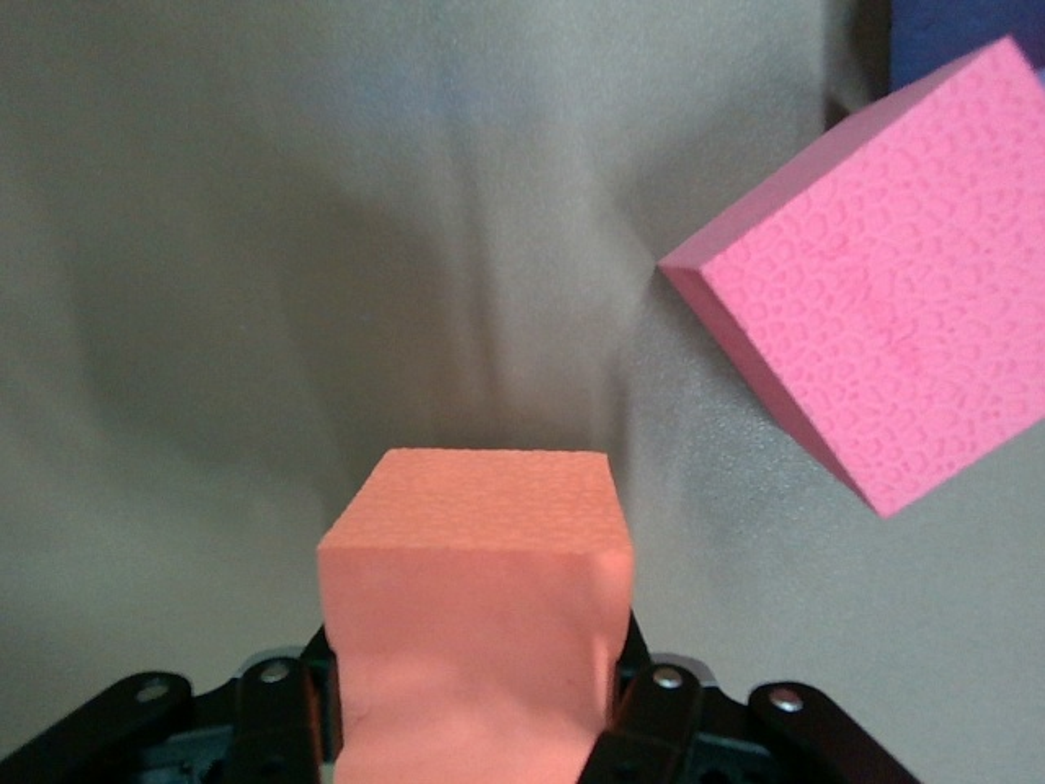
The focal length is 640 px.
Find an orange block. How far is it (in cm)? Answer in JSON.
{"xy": [477, 570], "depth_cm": 11.2}
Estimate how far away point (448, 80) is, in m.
0.16
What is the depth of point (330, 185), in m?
0.17
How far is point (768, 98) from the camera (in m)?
0.15
